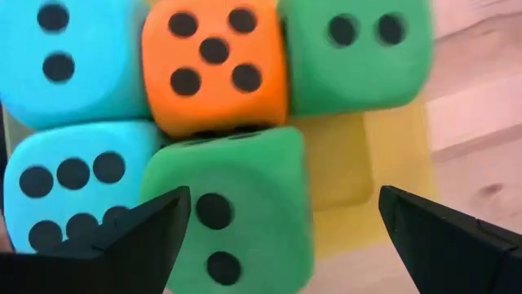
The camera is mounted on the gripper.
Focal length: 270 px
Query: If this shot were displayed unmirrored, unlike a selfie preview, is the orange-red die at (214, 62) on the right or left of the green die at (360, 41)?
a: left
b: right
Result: a
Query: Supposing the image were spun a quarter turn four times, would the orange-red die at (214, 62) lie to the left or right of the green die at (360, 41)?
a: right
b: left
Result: b
